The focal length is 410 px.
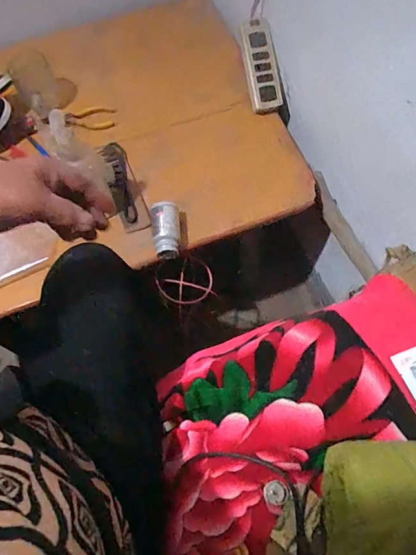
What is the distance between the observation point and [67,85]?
0.933 meters

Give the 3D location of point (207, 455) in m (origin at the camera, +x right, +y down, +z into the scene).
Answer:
(-0.001, 0.211, 0.463)

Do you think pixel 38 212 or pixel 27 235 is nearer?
pixel 38 212

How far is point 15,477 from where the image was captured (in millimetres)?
234

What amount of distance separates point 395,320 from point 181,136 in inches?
23.76

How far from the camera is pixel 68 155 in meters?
0.630

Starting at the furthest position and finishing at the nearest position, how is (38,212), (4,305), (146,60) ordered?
1. (146,60)
2. (4,305)
3. (38,212)

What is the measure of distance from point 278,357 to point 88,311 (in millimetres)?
438

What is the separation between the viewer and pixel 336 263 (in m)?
1.060

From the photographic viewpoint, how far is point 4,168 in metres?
0.375

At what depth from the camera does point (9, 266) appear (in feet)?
2.412

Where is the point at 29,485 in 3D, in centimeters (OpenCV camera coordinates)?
(-10.7, 12.5, 23.3)

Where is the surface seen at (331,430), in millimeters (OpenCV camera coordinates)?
(136, 169, 438)

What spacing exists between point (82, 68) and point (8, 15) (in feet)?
0.518

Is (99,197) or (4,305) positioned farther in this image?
(4,305)

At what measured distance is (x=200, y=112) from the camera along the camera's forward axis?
34.51 inches

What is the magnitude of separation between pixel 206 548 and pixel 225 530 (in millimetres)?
29

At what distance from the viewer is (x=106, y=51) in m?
0.890

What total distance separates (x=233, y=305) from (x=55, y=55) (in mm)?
717

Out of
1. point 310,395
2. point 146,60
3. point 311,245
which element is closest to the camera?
point 310,395

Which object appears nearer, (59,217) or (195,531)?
(59,217)

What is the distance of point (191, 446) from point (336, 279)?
72.8cm

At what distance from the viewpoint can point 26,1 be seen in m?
0.790
